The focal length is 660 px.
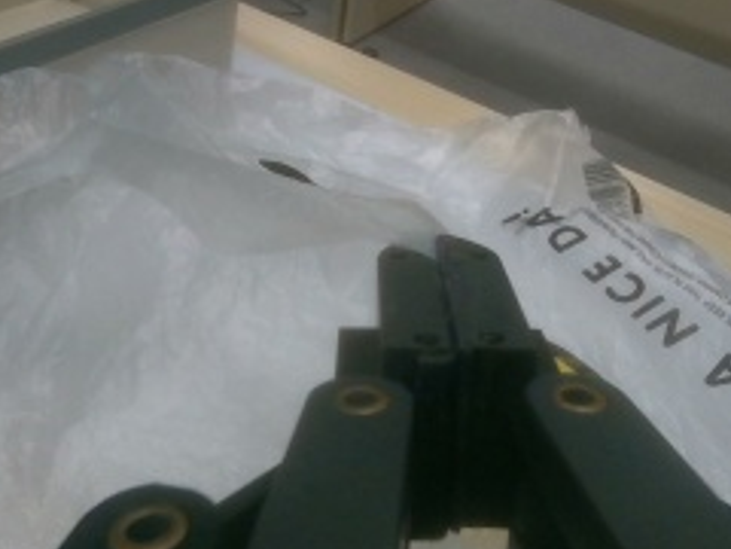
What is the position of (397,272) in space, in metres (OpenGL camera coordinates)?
(0.005, 0.000, -0.104)

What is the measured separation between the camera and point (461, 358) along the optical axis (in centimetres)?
8.0

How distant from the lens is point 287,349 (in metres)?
0.292

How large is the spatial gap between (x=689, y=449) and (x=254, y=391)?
16.8 cm

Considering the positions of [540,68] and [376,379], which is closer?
[376,379]

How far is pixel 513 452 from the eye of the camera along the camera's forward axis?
0.259 ft

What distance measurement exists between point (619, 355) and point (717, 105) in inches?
86.60

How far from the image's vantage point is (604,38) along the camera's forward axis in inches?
91.97

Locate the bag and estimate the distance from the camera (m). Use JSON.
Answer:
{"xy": [35, 340], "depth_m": 0.279}

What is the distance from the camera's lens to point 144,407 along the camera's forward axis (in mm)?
264

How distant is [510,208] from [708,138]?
1.916 m

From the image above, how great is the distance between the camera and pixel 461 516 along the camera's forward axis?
83 millimetres

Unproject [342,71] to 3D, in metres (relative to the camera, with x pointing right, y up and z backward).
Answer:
(-0.018, 0.158, -0.509)

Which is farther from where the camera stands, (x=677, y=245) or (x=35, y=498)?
(x=677, y=245)

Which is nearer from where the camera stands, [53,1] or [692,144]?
[53,1]

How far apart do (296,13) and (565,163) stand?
6.506ft

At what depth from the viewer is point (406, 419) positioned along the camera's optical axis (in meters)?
0.068

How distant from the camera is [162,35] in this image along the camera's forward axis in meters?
0.346
